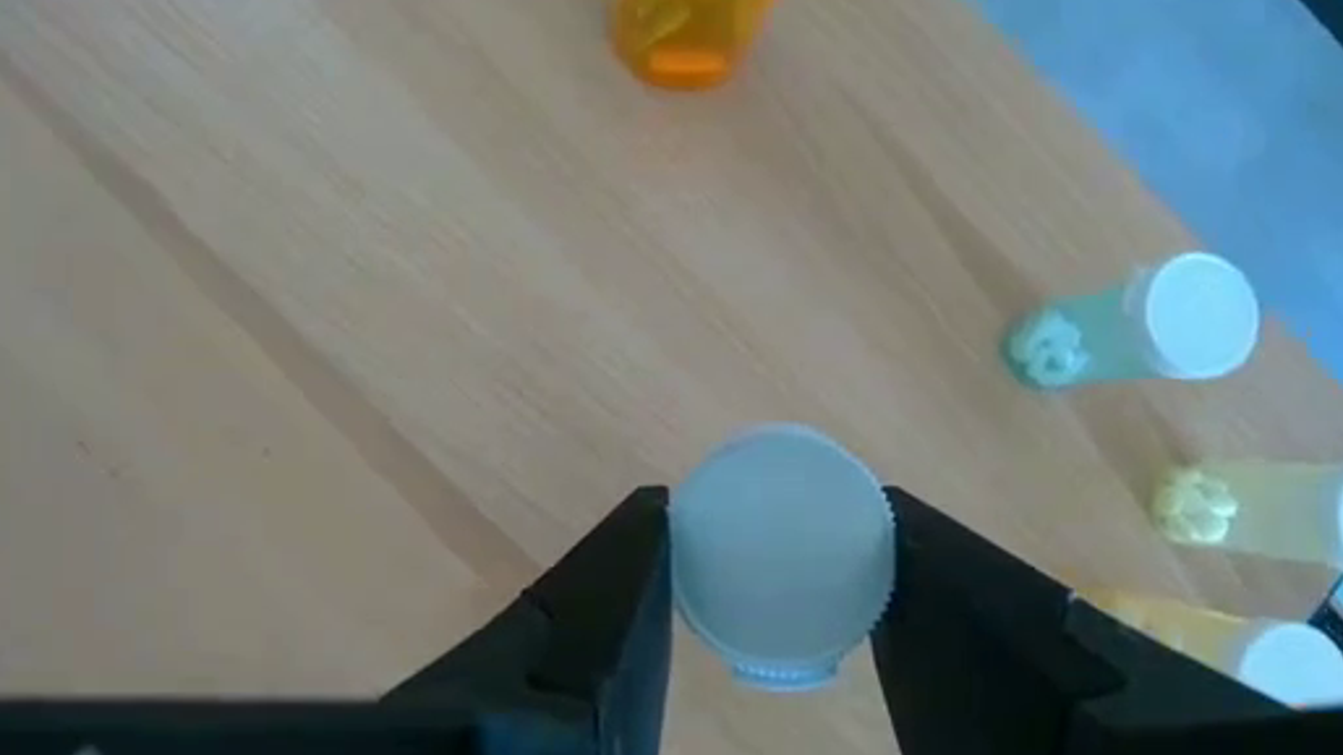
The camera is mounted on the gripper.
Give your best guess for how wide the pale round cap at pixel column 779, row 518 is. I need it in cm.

2.7 centimetres

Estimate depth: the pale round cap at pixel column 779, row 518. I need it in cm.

9.6 centimetres

